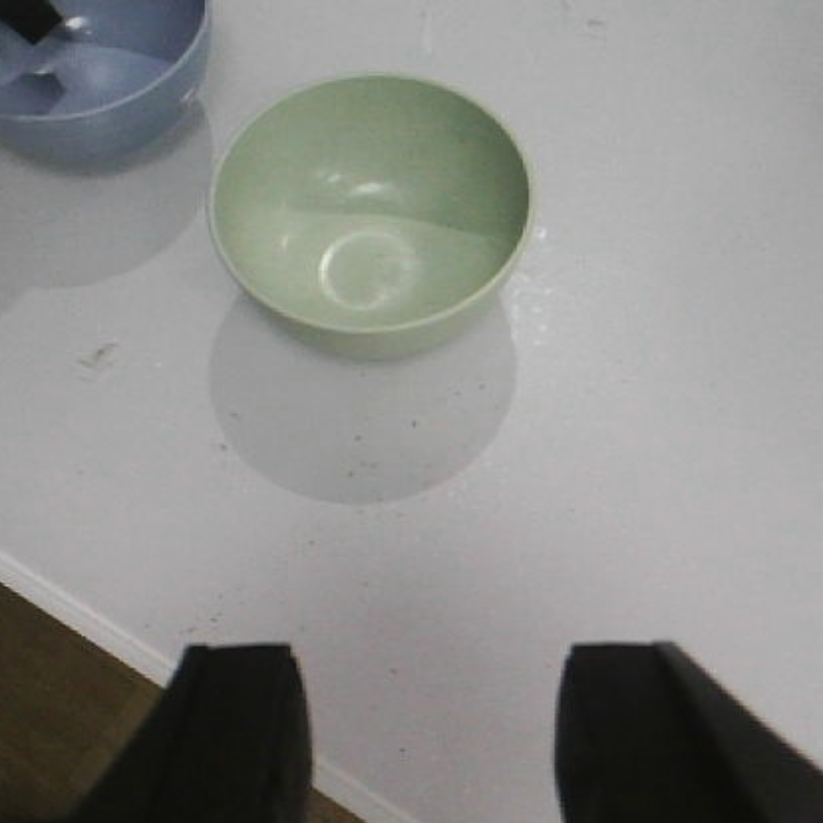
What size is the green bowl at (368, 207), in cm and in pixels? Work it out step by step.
Real size ≈ 12.0 cm
Edge pixels: (284, 316), (463, 98)
Apparent size = √((463 - 284)² + (316 - 98)²) = 282 px
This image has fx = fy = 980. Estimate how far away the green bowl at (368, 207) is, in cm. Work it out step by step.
Depth = focal length × real size / apparent size = 980 × 12.0 / 282 = 41.7 cm
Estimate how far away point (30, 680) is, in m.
1.128
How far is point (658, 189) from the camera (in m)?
0.475
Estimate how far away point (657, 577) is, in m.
0.389
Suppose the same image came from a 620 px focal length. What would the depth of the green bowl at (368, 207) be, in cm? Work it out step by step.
Depth = focal length × real size / apparent size = 620 × 12.0 / 282 = 26.4 cm
